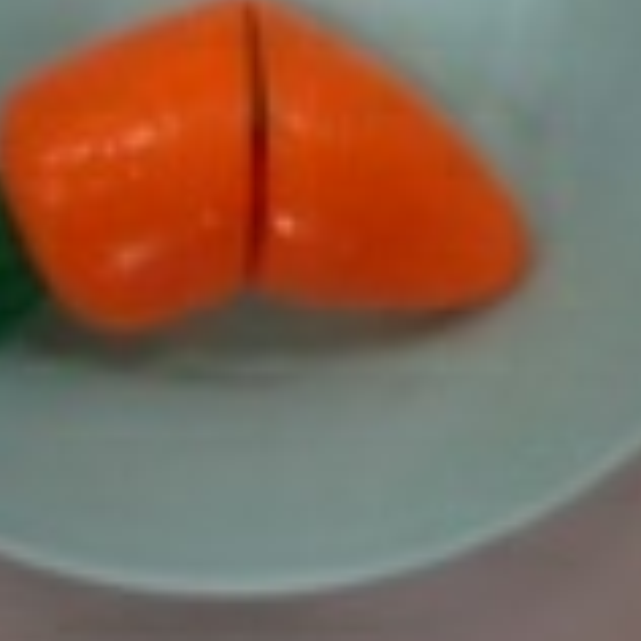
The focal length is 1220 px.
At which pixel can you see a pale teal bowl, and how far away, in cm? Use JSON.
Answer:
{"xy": [288, 482], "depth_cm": 15.0}

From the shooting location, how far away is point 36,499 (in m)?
0.14

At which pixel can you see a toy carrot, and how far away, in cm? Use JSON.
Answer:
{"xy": [255, 166], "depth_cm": 13.7}

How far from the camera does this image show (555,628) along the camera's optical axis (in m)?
0.20

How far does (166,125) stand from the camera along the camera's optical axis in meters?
0.14

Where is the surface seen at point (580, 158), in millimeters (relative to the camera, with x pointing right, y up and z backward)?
(34, 21, -161)

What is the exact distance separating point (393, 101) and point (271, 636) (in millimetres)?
95

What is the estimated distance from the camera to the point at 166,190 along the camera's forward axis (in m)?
0.14

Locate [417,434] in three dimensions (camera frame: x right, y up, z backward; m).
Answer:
(0.012, -0.014, -0.153)

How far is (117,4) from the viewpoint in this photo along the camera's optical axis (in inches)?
6.30

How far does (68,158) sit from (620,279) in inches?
2.62

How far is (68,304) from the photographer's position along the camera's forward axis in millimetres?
142

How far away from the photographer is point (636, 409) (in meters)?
0.14

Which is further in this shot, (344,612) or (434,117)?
(344,612)

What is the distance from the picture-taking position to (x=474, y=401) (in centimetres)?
15.3

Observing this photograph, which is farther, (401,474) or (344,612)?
(344,612)

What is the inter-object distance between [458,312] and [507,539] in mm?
49

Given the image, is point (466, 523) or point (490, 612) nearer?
point (466, 523)

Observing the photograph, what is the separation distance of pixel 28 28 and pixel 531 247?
71mm
